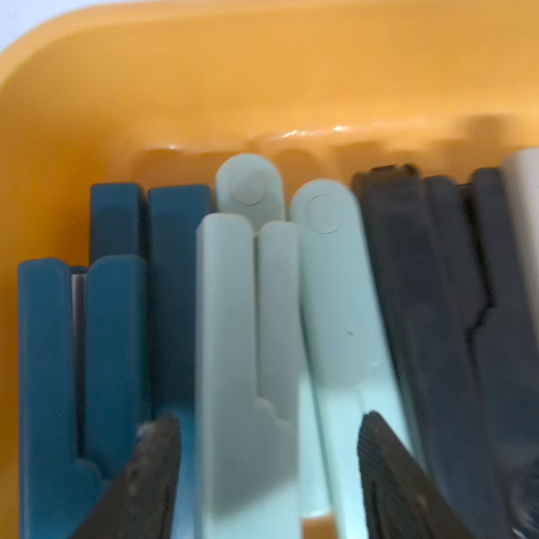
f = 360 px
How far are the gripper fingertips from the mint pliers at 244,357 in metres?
0.027 meters
